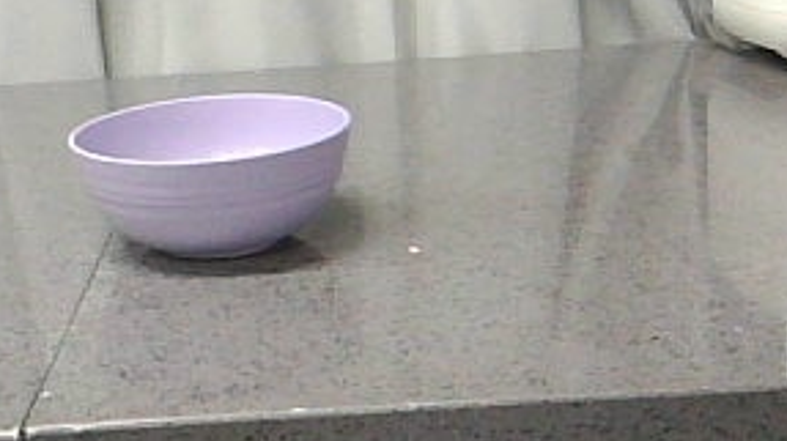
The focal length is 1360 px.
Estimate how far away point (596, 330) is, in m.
0.53
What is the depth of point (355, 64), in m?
1.10
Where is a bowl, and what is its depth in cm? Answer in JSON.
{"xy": [215, 173], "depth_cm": 59.1}
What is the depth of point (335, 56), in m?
1.10
